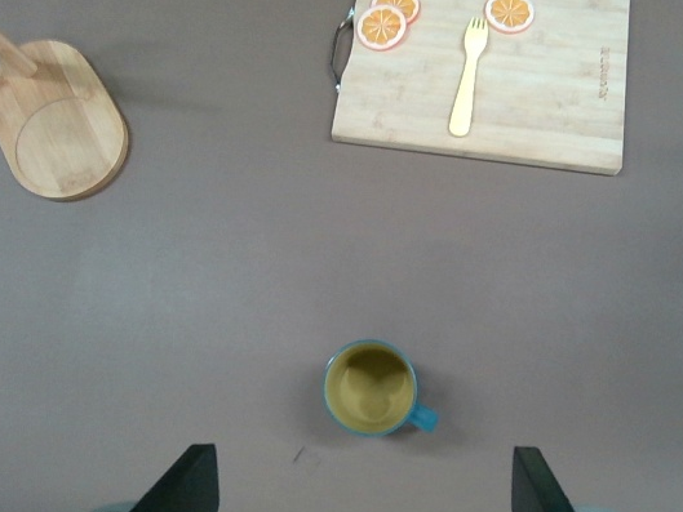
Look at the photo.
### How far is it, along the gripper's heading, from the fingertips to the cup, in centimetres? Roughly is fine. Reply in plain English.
The remaining forward travel before the fingers are even with the cup is 33 cm.

